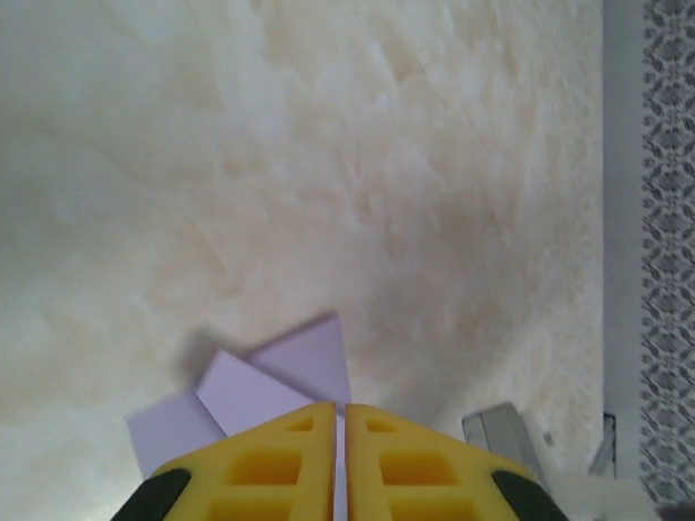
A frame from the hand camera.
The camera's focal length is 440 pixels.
checking depth order, point (512, 257) or point (413, 334) nearer the camera?
Answer:
point (413, 334)
Looking at this photo, is point (551, 295) or point (73, 478) farther from where the picture was taken?
Answer:
point (551, 295)
Along the viewing direction, how far away is point (524, 383)? Give it in millimetres. Leave out the unit.
Answer:
401
From where this photo was taken, how far away is point (548, 239)? Give it in millimetres. Leave out the unit.
Answer:
442
